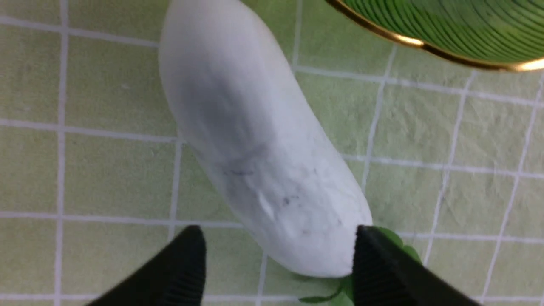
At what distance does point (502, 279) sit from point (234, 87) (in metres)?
0.215

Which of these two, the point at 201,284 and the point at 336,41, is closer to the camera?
the point at 201,284

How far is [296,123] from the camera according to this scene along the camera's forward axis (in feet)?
0.427

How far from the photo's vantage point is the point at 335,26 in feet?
0.580

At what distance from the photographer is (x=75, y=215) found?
17.0cm

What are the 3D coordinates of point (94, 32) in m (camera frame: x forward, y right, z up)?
(0.156, -0.072, 0.050)

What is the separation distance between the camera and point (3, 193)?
0.528 ft

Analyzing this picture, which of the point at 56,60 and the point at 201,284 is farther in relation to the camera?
the point at 56,60

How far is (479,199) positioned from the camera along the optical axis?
21.8cm

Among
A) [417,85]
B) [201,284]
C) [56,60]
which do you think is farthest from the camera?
[417,85]

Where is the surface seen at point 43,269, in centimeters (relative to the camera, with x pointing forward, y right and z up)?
(17.2, -10.3, -5.0)

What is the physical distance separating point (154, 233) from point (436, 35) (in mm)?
154

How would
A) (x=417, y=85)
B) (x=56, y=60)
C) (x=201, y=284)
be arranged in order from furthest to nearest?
(x=417, y=85)
(x=56, y=60)
(x=201, y=284)

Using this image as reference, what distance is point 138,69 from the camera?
16.2 centimetres

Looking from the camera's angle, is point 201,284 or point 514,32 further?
point 514,32

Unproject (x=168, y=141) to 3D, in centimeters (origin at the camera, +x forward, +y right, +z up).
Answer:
(17.2, -4.7, 0.7)

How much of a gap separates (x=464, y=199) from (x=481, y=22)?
95 mm

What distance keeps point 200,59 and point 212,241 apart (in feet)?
0.321

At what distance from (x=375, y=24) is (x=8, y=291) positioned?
194mm

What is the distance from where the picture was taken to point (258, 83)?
0.122 m

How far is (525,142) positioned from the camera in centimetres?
21.7

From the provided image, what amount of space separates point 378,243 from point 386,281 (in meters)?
0.012

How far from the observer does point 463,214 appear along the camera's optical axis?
0.218 meters
